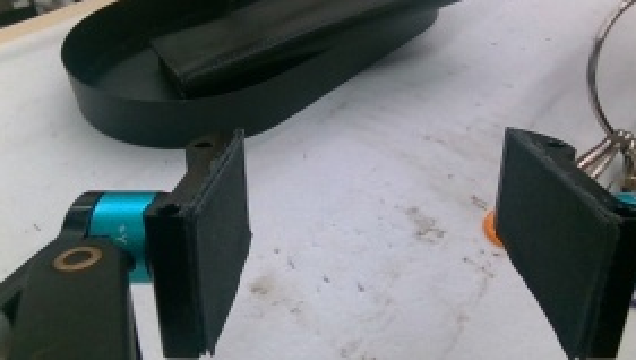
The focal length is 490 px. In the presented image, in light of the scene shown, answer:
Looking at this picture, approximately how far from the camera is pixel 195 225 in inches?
3.01

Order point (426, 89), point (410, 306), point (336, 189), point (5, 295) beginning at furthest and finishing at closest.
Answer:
point (426, 89) → point (336, 189) → point (410, 306) → point (5, 295)

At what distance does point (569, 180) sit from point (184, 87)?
7.94 inches

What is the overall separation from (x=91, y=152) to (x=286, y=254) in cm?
12.7

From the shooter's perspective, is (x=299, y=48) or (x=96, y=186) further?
(x=299, y=48)

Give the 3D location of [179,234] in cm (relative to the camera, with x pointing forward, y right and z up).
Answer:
(7.6, -2.1, -0.8)

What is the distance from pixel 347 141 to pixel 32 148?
169 millimetres

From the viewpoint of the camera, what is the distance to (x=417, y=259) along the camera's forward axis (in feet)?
0.669

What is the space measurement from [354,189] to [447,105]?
0.301 ft

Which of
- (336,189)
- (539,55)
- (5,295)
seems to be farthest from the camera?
(539,55)

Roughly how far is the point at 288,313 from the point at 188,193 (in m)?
0.117

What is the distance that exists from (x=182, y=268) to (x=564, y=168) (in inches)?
2.64

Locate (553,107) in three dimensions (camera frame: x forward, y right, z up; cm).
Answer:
(28.3, 13.9, 4.3)

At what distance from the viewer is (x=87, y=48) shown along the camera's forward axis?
30.9 centimetres

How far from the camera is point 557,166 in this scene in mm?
86

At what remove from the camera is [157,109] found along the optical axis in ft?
0.799

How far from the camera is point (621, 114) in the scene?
0.277 m

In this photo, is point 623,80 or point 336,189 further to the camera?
point 623,80

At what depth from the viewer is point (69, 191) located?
24.0 cm

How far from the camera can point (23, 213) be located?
0.751 feet

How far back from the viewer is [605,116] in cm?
27.4

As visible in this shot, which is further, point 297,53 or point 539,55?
point 539,55

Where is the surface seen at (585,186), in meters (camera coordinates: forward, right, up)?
(0.080, 0.044, -0.001)
